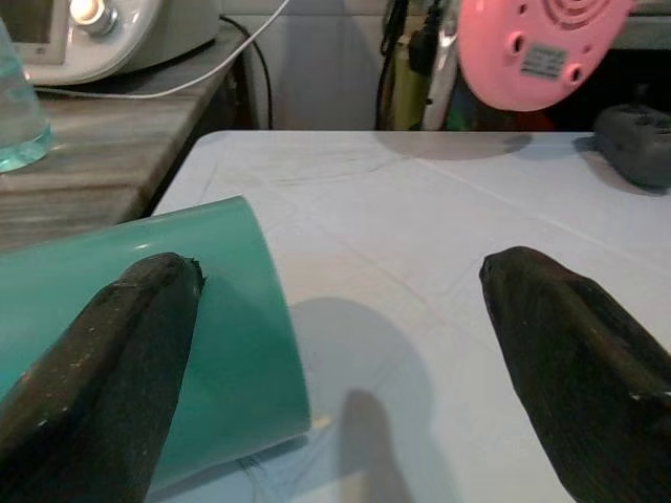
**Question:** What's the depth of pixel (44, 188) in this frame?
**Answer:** 28.2 centimeters

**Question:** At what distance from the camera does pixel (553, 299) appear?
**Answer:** 7.4 centimeters

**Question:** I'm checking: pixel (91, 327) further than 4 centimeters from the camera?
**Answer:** Yep

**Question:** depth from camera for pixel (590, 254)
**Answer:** 23.1 centimeters

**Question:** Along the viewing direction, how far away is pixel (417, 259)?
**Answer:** 22.9 centimeters

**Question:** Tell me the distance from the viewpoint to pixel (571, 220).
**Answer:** 25.6 centimeters

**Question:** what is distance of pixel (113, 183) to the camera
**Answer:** 28.6 centimeters

